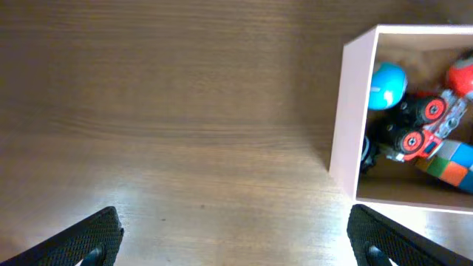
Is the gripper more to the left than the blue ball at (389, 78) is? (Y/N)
Y
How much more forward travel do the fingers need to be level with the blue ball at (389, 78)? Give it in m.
roughly 0.207 m
